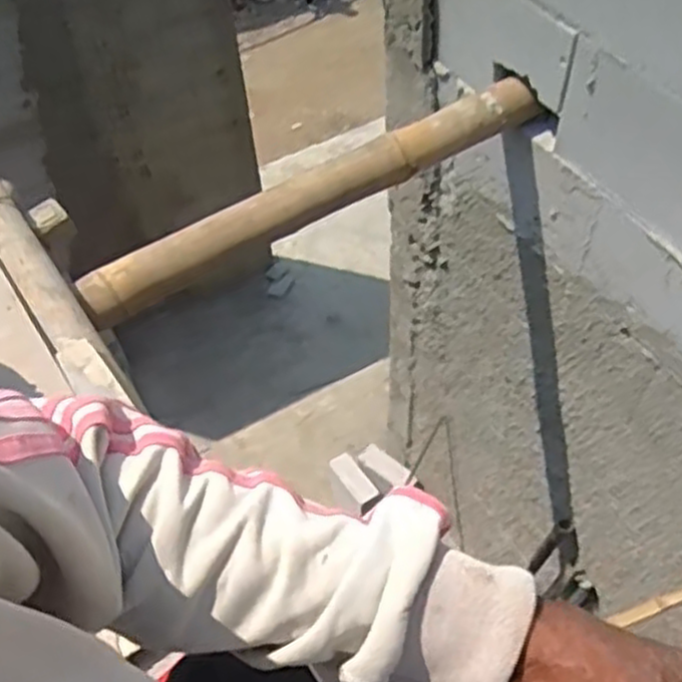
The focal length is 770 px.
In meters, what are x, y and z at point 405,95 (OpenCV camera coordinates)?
(0.122, -0.460, 1.433)

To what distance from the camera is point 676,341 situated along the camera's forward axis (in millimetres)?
1149

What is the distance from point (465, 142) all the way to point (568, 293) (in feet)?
1.091

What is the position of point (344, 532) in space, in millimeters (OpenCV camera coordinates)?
(2, 91, 374)

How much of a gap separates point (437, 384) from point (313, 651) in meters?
1.693

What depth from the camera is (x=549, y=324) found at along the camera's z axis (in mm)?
1422

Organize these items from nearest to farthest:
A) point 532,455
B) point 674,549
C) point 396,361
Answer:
point 674,549
point 532,455
point 396,361

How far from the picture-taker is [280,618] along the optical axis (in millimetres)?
368

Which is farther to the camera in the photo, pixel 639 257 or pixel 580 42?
pixel 639 257

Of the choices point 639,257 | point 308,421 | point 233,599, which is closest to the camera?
point 233,599

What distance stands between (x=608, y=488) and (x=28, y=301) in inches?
44.41

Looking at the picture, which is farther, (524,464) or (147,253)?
(524,464)

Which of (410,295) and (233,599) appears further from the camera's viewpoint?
(410,295)

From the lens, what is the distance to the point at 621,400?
1.346 metres

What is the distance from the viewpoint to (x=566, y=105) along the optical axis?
1.102 metres

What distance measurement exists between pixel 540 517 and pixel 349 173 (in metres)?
1.090

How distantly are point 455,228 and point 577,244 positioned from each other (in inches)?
14.21

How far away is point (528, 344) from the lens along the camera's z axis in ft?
5.034

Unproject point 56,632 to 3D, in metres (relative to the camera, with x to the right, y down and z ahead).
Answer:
(-0.083, 0.085, 0.228)

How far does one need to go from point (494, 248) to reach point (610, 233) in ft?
1.072

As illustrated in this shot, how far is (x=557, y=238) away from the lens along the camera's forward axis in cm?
128.0

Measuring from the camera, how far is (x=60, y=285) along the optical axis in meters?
0.950

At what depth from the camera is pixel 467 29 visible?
123.0 cm
